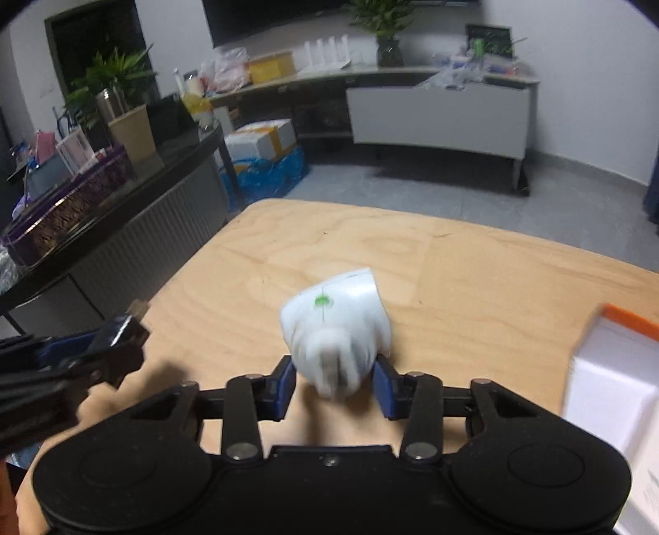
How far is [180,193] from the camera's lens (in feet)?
1.606

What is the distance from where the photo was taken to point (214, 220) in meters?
0.612

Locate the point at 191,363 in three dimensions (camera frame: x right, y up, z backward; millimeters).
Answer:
(-98, -52, -196)

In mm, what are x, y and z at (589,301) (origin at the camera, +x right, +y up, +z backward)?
(193, -9, -170)

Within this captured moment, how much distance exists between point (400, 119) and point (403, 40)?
0.546 metres

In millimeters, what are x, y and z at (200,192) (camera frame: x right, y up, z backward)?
(-259, 192, -548)

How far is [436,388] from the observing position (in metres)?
0.087

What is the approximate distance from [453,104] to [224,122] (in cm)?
97.0

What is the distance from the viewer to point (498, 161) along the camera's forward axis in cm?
114.7

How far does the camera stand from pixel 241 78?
1.146m

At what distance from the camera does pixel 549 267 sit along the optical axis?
0.658ft

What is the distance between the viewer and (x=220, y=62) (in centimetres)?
109.1

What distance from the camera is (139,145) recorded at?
47.6 centimetres

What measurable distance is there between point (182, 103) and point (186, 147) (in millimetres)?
220

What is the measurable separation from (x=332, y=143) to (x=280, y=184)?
0.478 meters

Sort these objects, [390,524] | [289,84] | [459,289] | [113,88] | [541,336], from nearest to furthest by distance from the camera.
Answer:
[390,524], [541,336], [459,289], [113,88], [289,84]

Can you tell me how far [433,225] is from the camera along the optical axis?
0.853 feet

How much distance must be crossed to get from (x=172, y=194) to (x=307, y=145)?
1.096 m

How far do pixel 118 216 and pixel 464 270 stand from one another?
0.424 meters

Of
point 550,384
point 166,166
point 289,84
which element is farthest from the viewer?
point 289,84

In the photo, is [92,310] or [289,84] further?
[289,84]

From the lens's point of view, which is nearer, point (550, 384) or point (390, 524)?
point (390, 524)

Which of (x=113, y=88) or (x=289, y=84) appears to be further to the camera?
(x=289, y=84)
